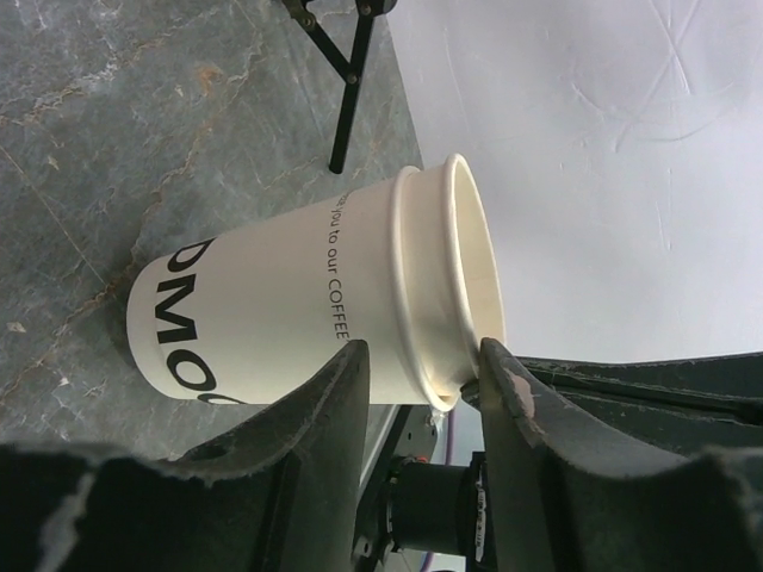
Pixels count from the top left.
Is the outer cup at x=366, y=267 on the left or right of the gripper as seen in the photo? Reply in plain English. That's left.
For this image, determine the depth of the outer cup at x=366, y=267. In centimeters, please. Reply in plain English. 15.4 cm.
